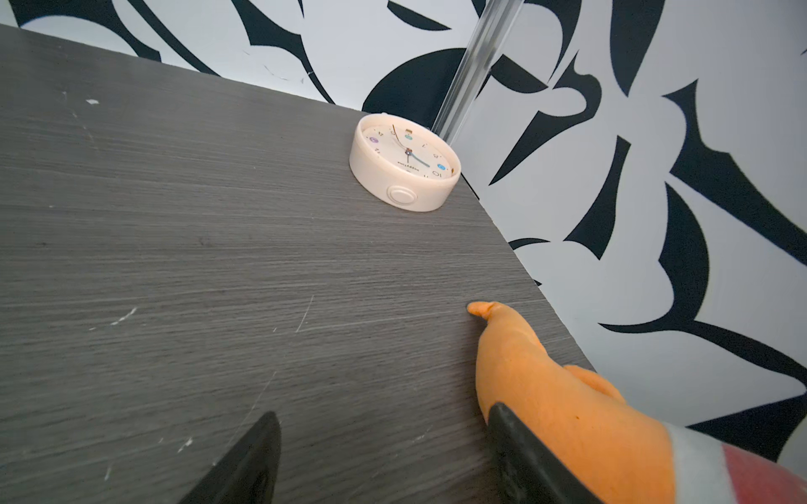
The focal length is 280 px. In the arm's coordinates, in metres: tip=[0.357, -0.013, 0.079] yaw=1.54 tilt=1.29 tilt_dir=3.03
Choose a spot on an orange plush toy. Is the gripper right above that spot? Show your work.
Orange plush toy: pixel (637, 459)
Spot straight below the gripper: (357, 463)
Offset right in the picture ≈ 0.100 m
Offset up in the picture ≈ -0.005 m
Picture right, in the arm's axes = (cos(yaw), sin(yaw)) = (cos(1.54), sin(1.54)) = (0.031, 1.000)
Picture up, in the arm's axes = (-sin(yaw), cos(yaw)) = (-1.000, 0.031)
Move = offset right * picture right + offset up * picture up = 0.100 * (0.031, 1.000) + (-0.005) * (-1.000, 0.031) = (0.008, 0.100) m
New position = tip + move = (0.357, -0.013) + (0.008, 0.100) = (0.365, 0.087) m
Length of the move = sqrt(0.008^2 + 0.100^2) = 0.100 m
Lined up (within 0.02 m)? 0.100 >= 0.02, so no
